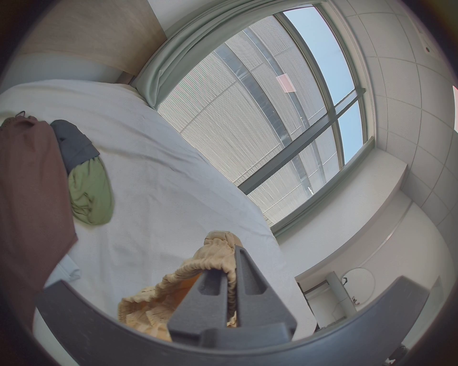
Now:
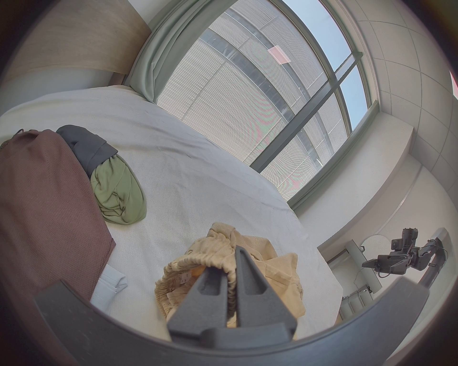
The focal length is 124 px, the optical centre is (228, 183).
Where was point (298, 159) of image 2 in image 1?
[290, 185]
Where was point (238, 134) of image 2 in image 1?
[231, 154]
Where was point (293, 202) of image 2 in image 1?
[277, 228]
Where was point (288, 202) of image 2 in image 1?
[271, 228]
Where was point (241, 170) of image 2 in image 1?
[225, 190]
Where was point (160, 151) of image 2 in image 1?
[143, 160]
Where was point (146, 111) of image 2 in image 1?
[144, 116]
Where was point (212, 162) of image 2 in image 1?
[195, 178]
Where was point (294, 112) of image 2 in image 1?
[292, 139]
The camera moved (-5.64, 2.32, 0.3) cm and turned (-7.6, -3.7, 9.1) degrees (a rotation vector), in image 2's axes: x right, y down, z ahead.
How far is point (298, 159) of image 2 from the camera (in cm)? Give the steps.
In image 1: (290, 185)
Lens distortion: too large to triangulate
Estimated depth ≈ 156.8 cm
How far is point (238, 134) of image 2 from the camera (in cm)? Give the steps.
In image 1: (231, 154)
Lens distortion: small
Corrected for the turn = (231, 154) rotated by (7.6, 3.7, -9.1) degrees = (233, 135)
Disparity in x = 233 - 238 = -5 px, too small to triangulate
Estimated depth ≈ 128.0 cm
